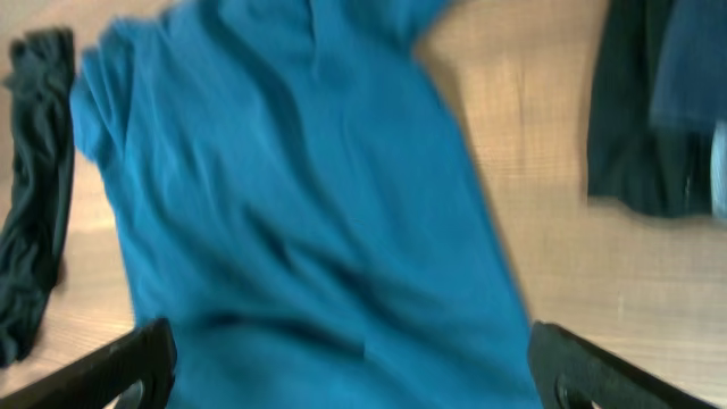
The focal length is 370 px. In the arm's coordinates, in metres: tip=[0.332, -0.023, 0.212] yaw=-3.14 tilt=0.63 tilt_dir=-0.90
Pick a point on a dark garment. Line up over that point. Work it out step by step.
Dark garment: at (648, 163)
Spot straight below the gripper: (474, 259)
Error right in the image ≈ 0.110 m
Error up in the image ≈ 0.068 m
Image right, in the arm's axes = (cos(yaw), sin(yaw)) = (cos(-3.14), sin(-3.14)) = (-1.000, -0.002)
Image up, in the arm's axes = (-sin(yaw), cos(yaw)) = (0.002, -1.000)
Move = error right × image right + error up × image up = 0.110 × (-1.000, -0.002) + 0.068 × (0.002, -1.000) = (-0.110, -0.068) m
Target = tip + move = (0.332, -0.023) + (-0.110, -0.068) = (0.222, -0.091) m
Distance to move = √((-0.110)² + (-0.068)²) = 0.129 m
Lined up before the move (within 0.02 m)? 0.129 ≥ 0.02, so no
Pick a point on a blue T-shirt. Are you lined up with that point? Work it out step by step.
Blue T-shirt: at (268, 135)
Spot straight below the gripper: (474, 259)
Error right in the image ≈ -0.210 m
Error up in the image ≈ 0.120 m
Image right, in the arm's axes = (cos(yaw), sin(yaw)) = (cos(-3.14), sin(-3.14)) = (-1.000, -0.002)
Image up, in the arm's axes = (-sin(yaw), cos(yaw)) = (0.002, -1.000)
Move = error right × image right + error up × image up = -0.210 × (-1.000, -0.002) + 0.120 × (0.002, -1.000) = (0.210, -0.120) m
Target = tip + move = (0.332, -0.023) + (0.210, -0.120) = (0.542, -0.143) m
Distance to move = √(0.210² + (-0.120)²) = 0.242 m
Lined up (within 0.02 m)? 0.242 ≥ 0.02, so no
